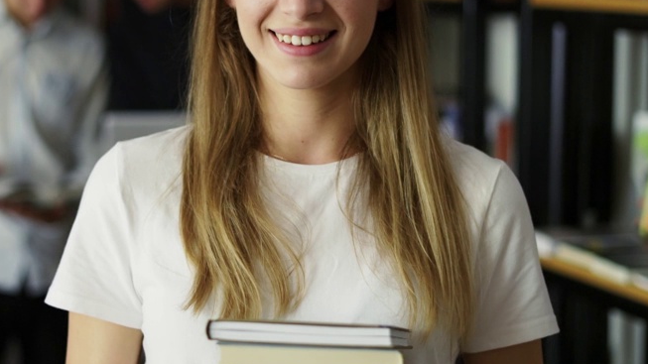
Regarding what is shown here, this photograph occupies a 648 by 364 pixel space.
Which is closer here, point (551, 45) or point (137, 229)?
point (137, 229)

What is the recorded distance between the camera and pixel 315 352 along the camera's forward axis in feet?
4.27

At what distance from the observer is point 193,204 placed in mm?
1472

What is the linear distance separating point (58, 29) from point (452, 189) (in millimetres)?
2076

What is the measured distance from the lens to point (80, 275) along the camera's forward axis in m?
1.48

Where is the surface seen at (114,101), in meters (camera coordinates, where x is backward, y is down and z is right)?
(-3.06, -0.19, -0.48)

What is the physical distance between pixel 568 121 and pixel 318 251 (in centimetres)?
180

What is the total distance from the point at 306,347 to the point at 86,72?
220 centimetres

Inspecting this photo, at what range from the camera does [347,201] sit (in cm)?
149

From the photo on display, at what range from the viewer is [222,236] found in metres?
1.44

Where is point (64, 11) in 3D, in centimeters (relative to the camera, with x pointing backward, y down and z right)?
(-340, -44, -67)

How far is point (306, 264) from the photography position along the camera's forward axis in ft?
4.76

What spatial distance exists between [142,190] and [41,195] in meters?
1.59

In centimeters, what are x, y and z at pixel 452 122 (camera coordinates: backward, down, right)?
(-349, -16, 33)

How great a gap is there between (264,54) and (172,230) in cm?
22

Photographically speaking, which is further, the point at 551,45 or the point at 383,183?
the point at 551,45

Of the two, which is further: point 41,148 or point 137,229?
point 41,148

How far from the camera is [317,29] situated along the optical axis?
1.43 meters

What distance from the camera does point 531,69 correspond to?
9.57 ft

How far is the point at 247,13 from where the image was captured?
1.45 meters

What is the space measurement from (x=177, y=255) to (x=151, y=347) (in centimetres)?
10
